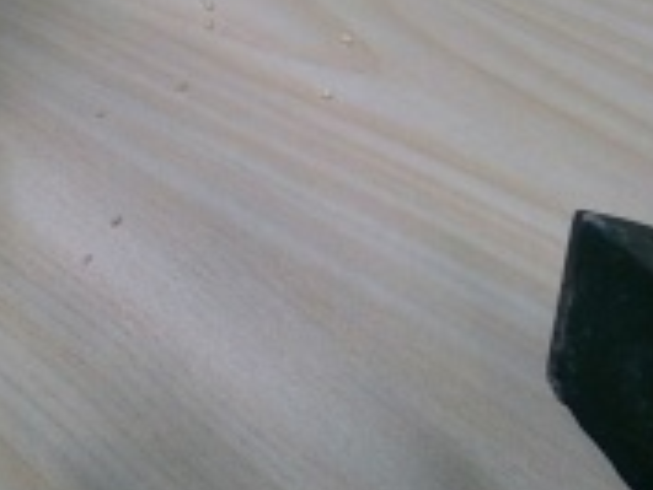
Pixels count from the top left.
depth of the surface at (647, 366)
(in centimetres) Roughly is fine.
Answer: Looks like 9 centimetres.
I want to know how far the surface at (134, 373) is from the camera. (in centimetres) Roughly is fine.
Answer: It's about 13 centimetres away.
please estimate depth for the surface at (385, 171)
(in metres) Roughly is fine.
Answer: It's about 0.16 metres away.
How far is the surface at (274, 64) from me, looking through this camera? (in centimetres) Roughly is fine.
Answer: 17 centimetres, roughly.
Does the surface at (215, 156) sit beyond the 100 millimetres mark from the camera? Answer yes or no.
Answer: yes
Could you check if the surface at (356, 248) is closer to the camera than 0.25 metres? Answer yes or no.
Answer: yes
